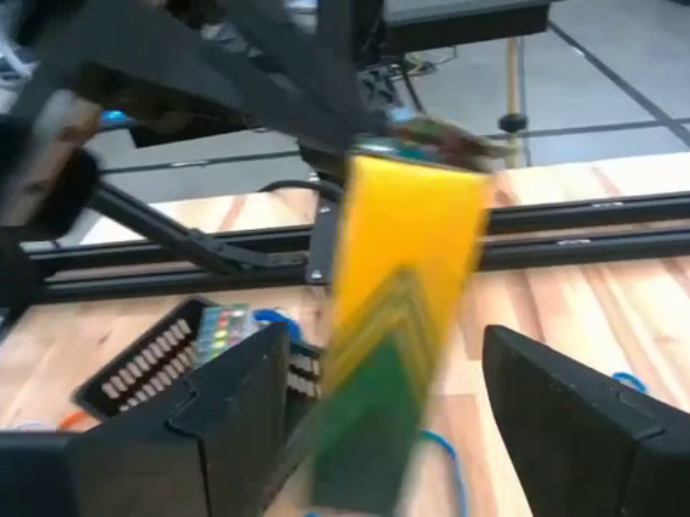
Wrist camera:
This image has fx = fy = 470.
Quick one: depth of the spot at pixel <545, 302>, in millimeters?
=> Somewhere near 388 mm.
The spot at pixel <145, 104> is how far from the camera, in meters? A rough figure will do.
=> Looks like 0.14 m.
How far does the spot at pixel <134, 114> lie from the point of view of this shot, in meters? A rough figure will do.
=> That's 0.14 m.
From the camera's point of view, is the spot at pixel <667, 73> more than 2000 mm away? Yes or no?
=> Yes.
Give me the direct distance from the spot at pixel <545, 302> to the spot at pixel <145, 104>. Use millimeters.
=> Approximately 349 mm.
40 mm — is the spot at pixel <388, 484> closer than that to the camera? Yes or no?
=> No.
